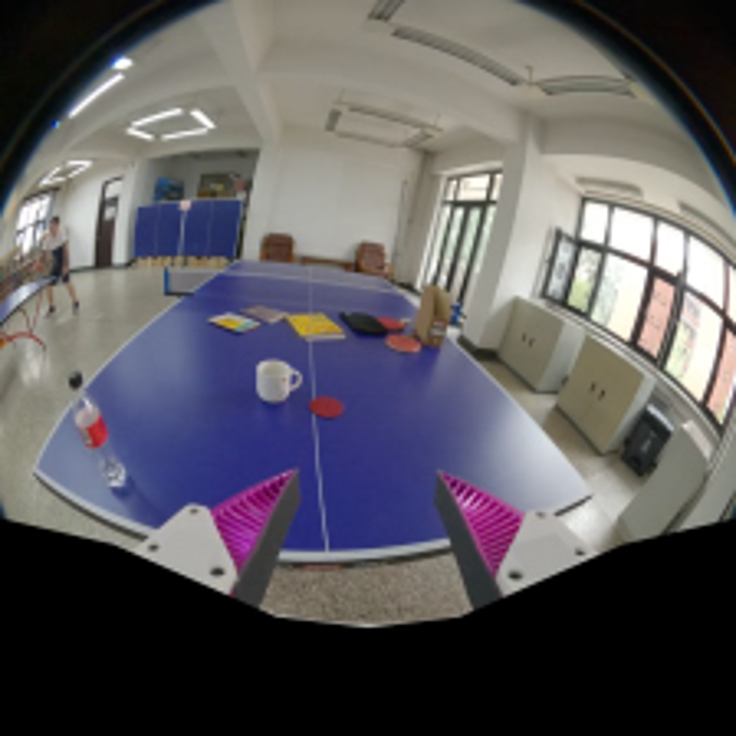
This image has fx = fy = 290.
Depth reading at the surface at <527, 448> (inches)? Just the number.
29.1
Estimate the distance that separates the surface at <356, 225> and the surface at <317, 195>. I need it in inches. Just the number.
47.3
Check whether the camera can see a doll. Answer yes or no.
no
